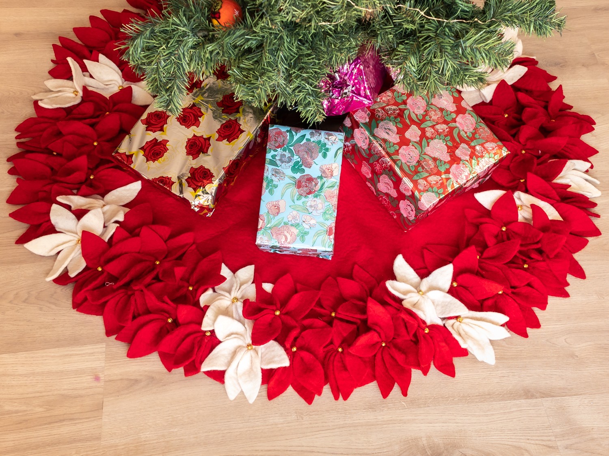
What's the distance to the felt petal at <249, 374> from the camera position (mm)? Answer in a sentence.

In this image, the depth of the felt petal at <249, 374> is roughly 905 millimeters.

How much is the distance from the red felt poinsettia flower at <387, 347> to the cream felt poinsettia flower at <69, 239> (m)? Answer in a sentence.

The real-world distance between the red felt poinsettia flower at <387, 347> and the cream felt poinsettia flower at <69, 239> is approximately 0.56 meters.

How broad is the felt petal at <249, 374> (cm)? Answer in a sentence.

A gripper closing on the felt petal at <249, 374> needs an opening of about 4 centimeters.

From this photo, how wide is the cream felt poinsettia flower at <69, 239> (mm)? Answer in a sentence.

Measured across, the cream felt poinsettia flower at <69, 239> comes to 146 millimeters.

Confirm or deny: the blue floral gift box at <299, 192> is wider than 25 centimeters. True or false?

false

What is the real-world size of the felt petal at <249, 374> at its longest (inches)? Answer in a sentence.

A ruler laid along the felt petal at <249, 374> would read about 3 inches.

